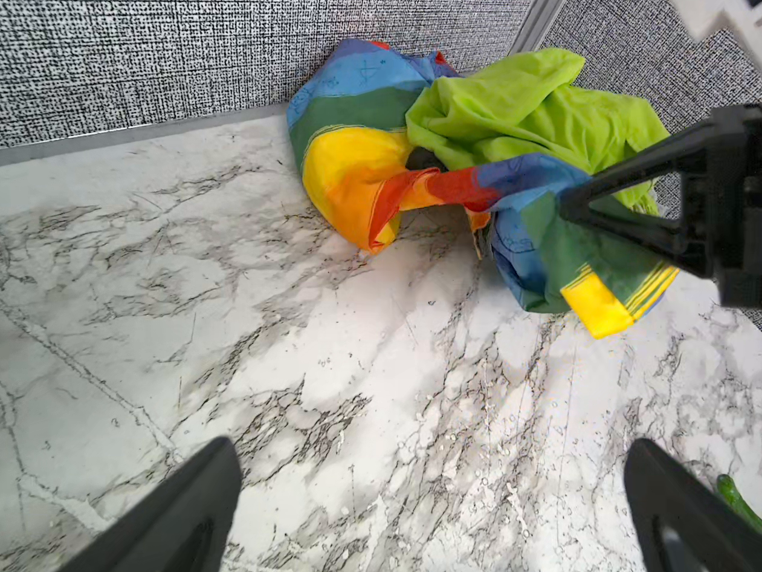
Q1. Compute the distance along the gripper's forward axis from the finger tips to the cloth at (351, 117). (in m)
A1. 0.393 metres.

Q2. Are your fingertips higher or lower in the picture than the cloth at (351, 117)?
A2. Lower.

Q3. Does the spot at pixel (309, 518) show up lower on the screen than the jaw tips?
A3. Yes.

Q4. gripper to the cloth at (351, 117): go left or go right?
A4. Left.

